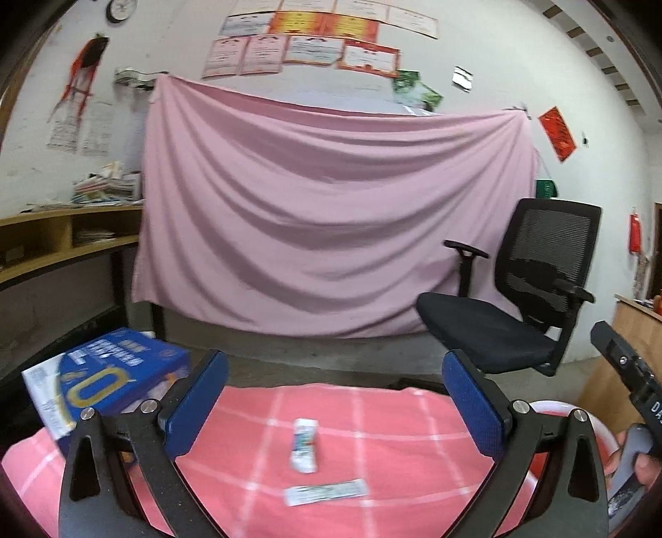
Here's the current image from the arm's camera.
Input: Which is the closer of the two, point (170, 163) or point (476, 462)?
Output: point (476, 462)
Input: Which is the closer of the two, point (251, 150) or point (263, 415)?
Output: point (263, 415)
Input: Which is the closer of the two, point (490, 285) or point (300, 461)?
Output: point (300, 461)
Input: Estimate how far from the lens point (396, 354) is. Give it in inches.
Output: 46.9
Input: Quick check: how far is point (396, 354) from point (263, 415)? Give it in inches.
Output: 40.4
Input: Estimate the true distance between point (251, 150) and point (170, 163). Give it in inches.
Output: 14.2
